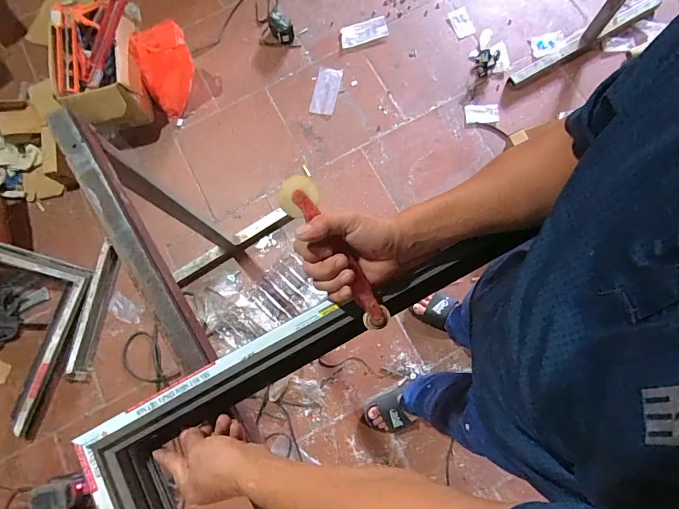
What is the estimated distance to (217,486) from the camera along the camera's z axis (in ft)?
1.398

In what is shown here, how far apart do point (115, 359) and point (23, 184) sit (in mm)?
735

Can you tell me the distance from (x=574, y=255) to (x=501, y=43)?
4.803 feet

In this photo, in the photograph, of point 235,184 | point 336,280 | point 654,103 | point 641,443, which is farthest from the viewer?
point 235,184

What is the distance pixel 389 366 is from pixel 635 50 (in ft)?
4.760

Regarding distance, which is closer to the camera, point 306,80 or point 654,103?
point 654,103

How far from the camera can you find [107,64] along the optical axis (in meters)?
1.305

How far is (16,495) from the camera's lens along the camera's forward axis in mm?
1280

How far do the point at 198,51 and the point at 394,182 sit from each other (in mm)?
901

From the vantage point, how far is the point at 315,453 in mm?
1286

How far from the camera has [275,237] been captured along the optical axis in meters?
1.426

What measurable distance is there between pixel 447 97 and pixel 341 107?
15.79 inches

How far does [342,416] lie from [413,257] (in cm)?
98.3

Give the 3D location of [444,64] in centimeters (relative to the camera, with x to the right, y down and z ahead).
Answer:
(40.2, -72.9, 152.7)

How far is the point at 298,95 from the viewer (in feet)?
4.984

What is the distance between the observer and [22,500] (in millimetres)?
1274

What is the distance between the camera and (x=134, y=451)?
49.1 cm

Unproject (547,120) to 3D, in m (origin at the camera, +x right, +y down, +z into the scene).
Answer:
(0.766, -0.496, 1.472)

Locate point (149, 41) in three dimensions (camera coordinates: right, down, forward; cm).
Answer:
(-63.0, -70.5, 132.0)

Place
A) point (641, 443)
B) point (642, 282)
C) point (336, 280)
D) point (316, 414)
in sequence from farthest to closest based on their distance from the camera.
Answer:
point (316, 414), point (336, 280), point (642, 282), point (641, 443)

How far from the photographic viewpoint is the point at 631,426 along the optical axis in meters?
0.232

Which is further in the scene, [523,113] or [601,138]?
[523,113]

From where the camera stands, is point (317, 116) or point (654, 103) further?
point (317, 116)
